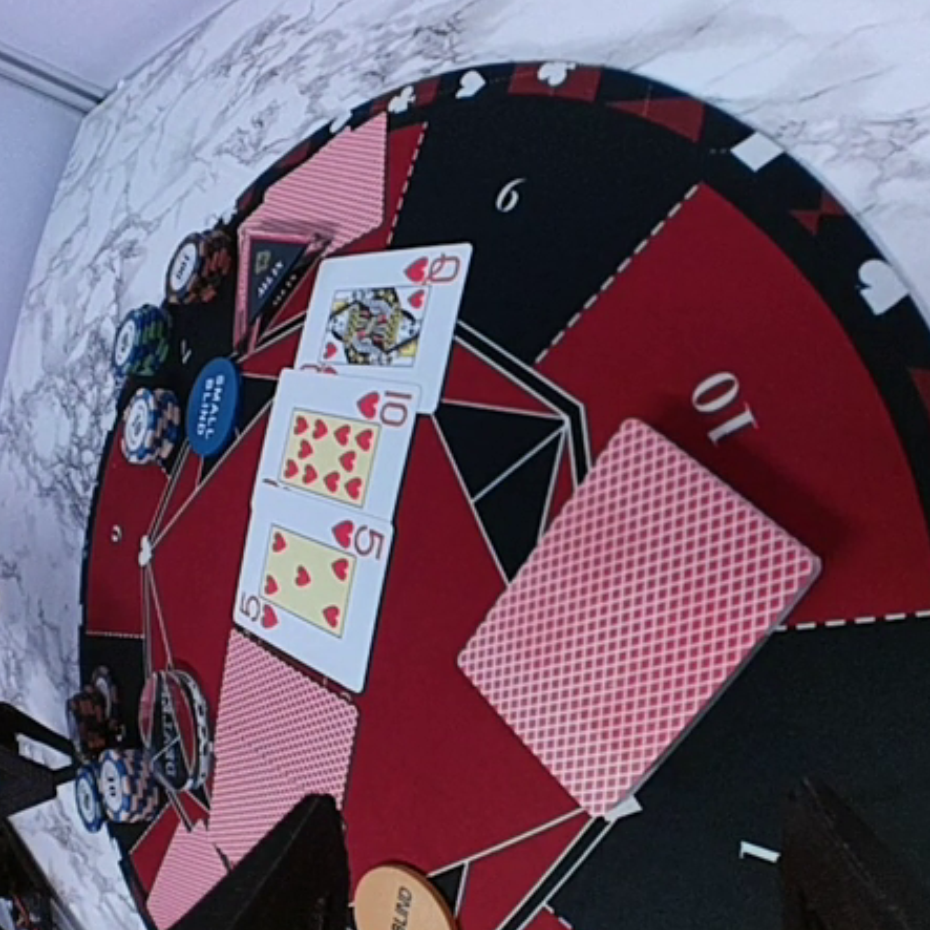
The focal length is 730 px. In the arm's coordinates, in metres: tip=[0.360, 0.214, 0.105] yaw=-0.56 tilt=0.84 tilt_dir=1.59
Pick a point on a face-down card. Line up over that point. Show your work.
Face-down card: at (639, 607)
Going straight down, the gripper lands at: (753, 736)
Offset right in the image ≈ -0.024 m
Offset up in the image ≈ 0.035 m
Image right, in the arm's axes = (cos(yaw), sin(yaw)) = (cos(-0.56), sin(-0.56)) = (0.847, -0.531)
Image up, in the arm's axes = (-sin(yaw), cos(yaw)) = (0.531, 0.847)
Move = offset right · image right + offset up · image up = -0.024 · (0.847, -0.531) + 0.035 · (0.531, 0.847) = (-0.002, 0.042) m
Goal = tip + move = (0.360, 0.214) + (-0.002, 0.042) = (0.358, 0.256) m
Distance to move = √((-0.002)² + 0.042²) = 0.042 m
Already lined up (within 0.02 m)? 0.042 ≥ 0.02, so no
